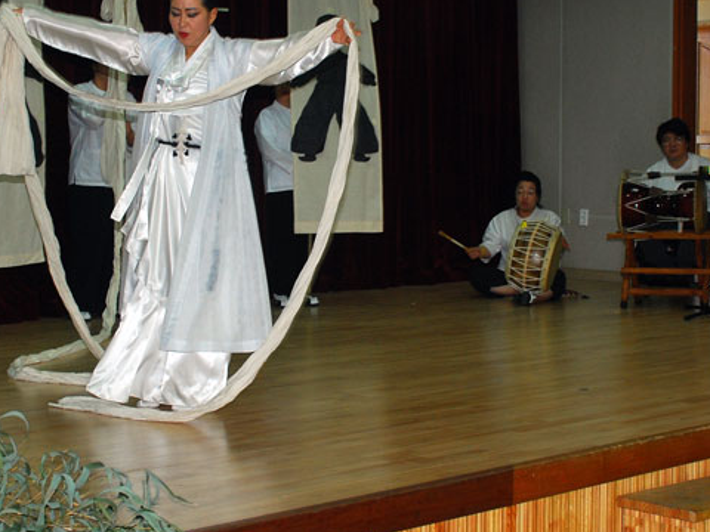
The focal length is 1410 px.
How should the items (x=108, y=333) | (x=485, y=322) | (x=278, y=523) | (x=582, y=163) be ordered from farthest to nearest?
(x=582, y=163), (x=485, y=322), (x=108, y=333), (x=278, y=523)

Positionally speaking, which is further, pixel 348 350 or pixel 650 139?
pixel 650 139

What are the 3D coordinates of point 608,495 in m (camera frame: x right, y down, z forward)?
(0.73, 0.66, 4.07)

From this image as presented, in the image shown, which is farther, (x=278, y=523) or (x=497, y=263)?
(x=497, y=263)

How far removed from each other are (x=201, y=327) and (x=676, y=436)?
1.51 meters

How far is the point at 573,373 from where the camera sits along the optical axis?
556 centimetres

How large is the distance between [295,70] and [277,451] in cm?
123

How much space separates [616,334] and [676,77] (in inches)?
133

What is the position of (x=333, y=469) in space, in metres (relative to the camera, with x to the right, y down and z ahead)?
(-0.06, 0.55, 3.79)

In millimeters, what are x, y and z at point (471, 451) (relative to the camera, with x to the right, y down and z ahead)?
(330, 528, 4011)

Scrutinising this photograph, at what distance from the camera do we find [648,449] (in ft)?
13.7

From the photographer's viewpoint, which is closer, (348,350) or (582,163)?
(348,350)

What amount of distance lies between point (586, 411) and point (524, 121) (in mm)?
6239

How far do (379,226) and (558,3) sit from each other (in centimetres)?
271

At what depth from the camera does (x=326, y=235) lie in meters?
4.31

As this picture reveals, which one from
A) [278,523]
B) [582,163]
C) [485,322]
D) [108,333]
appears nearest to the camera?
[278,523]

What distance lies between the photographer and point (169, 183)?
462 centimetres

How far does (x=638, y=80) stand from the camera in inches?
389

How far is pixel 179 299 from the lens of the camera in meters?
4.46

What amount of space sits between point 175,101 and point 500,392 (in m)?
1.59

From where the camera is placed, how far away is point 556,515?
154 inches

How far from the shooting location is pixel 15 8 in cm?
479

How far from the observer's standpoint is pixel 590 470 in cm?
398
